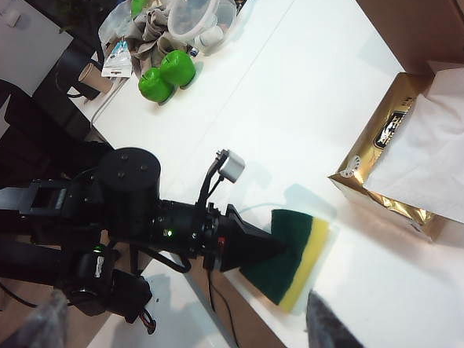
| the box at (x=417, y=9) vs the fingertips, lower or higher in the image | higher |
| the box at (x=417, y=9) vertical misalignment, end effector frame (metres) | up: 0.034 |
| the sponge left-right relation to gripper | right |
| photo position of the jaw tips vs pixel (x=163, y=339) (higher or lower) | higher |
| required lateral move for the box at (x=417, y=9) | right |
